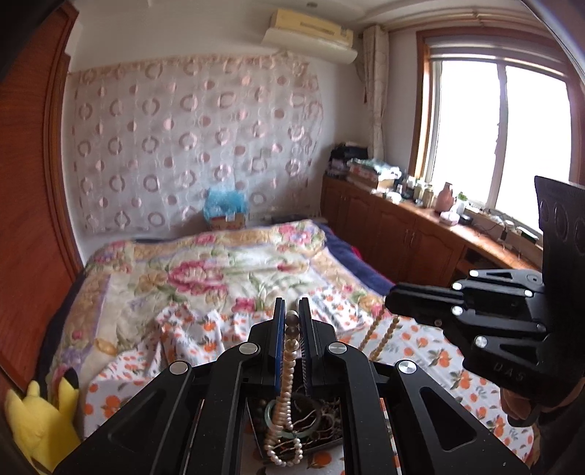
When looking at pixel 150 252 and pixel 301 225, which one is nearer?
pixel 150 252

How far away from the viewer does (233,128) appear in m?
1.631

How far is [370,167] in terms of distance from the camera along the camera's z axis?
1.582 m

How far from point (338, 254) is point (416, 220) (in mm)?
598

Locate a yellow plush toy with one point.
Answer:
[40,420]

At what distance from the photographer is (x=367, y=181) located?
1.673 metres

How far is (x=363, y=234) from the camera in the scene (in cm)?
179.2

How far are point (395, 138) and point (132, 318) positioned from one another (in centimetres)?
226.4

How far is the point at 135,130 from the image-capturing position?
1.267 meters

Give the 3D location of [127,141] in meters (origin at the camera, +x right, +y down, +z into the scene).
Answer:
(-1.304, -0.848, 1.268)

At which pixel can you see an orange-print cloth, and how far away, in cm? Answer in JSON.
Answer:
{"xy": [431, 347], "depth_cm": 34.9}

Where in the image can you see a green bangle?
[272, 413]

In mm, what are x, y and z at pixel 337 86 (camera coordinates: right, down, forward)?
(446, -1595, 1755)

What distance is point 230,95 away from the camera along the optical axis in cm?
146.9

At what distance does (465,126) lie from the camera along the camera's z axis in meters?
1.205

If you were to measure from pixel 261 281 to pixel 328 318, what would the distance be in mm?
341

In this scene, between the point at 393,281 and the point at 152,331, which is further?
the point at 393,281

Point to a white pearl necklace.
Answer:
(287, 369)

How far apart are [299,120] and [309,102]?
20.9 cm

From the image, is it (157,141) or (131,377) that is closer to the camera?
(131,377)

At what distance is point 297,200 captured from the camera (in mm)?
2148

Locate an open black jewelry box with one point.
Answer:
[329,444]

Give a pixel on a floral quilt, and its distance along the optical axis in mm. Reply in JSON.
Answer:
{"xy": [205, 270], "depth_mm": 997}
